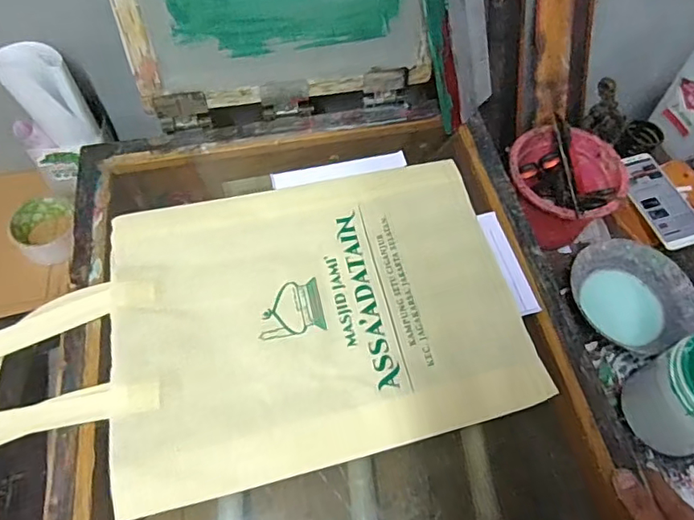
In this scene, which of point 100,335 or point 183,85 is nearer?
point 100,335

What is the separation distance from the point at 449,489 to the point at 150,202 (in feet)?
1.669

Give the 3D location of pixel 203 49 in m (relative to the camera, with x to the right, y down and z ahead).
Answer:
(-0.161, -0.239, 0.579)

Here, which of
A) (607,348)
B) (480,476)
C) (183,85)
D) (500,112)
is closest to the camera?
(480,476)

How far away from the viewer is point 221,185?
73.8 cm

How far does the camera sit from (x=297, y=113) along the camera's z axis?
666 millimetres

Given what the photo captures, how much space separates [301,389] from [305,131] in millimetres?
331

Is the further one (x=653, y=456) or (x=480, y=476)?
(x=653, y=456)

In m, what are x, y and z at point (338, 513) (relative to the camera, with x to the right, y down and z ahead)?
(-0.006, 0.248, 0.549)

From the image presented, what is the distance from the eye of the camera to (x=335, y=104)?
0.802m

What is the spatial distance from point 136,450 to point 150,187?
0.363 meters

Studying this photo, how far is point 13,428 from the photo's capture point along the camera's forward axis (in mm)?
518

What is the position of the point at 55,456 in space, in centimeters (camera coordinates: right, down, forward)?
(-24.9, 16.6, 48.6)

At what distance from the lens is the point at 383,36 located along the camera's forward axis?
606mm

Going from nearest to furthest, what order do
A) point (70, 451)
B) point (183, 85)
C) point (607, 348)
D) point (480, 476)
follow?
point (70, 451) < point (480, 476) < point (183, 85) < point (607, 348)

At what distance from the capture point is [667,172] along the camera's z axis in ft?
2.559

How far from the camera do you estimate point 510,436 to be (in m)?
0.605

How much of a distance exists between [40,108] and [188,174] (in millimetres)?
191

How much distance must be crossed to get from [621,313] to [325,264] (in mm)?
398

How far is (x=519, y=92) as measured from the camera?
757 millimetres

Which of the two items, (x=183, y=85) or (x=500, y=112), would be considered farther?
(x=500, y=112)

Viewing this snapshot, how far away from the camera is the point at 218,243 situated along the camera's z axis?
576 millimetres

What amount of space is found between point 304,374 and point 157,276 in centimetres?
18.0
